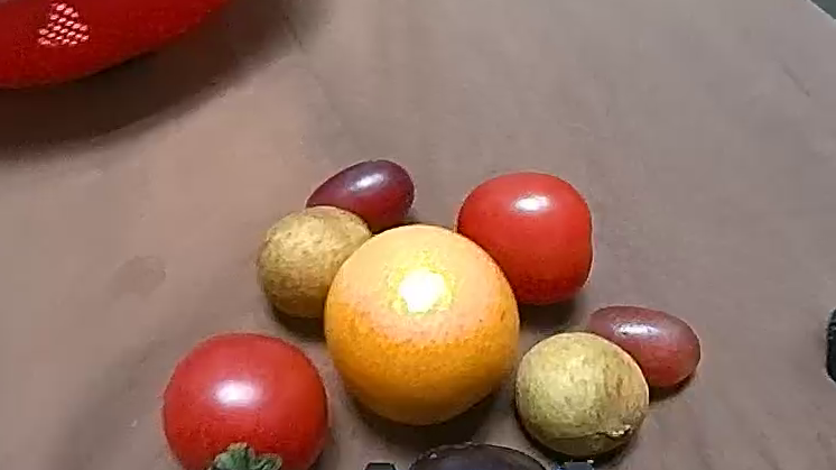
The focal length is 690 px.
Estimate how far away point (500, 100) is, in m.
0.224
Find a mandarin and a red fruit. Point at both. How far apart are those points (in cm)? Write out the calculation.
Mandarin: at (419, 313), depth ~ 12.4 cm
Red fruit: at (531, 221), depth ~ 15.1 cm
Offset across the image ~ 3.0 cm
Depth offset = 15.1 - 12.4 = 2.7 cm
Total distance = sqrt(offset across the image**2 + depth offset**2) = sqrt(3.0**2 + 2.7**2) = 4.0 cm
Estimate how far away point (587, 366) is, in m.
0.133
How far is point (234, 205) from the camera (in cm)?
17.8
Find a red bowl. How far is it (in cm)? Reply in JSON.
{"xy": [64, 19], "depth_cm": 17.2}
